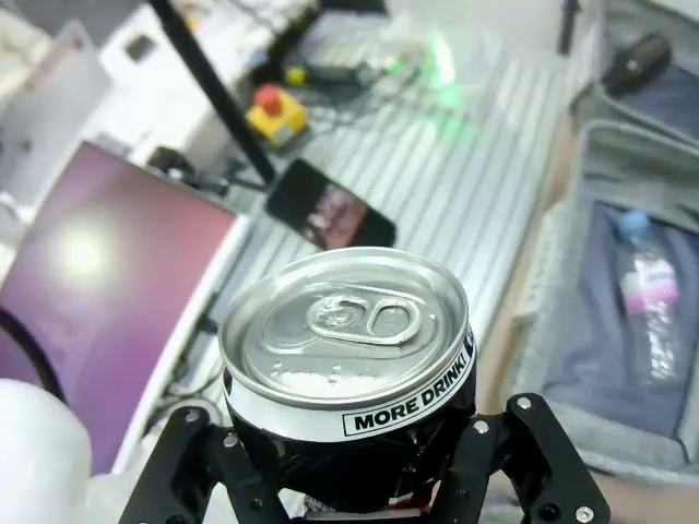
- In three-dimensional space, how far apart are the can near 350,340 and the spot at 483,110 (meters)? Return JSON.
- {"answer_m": 0.623}
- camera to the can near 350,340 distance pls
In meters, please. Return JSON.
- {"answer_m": 0.100}
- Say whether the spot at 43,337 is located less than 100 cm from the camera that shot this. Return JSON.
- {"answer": true}
